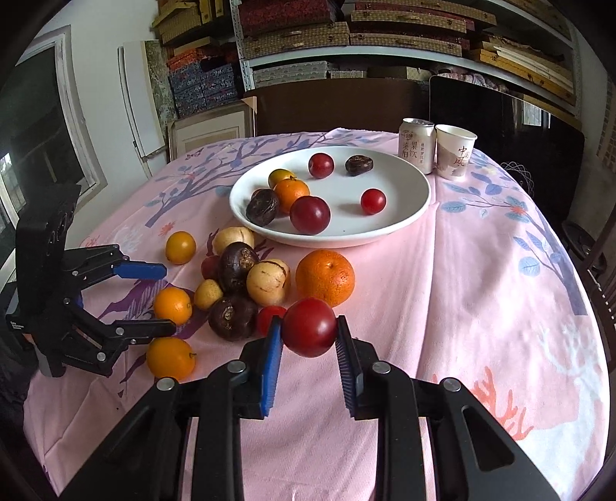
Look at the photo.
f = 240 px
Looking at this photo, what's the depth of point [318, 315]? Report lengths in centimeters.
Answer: Roughly 11.0 cm from the viewpoint.
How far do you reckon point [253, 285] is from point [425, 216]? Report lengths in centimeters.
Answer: About 21.6 cm apart.
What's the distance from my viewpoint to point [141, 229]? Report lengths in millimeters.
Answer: Roughly 329 mm.
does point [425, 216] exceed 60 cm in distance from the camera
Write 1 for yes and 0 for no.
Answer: 0
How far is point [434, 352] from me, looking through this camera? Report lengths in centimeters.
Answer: Around 14.7 cm.
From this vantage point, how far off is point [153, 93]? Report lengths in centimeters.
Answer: Looks like 96.4 cm.
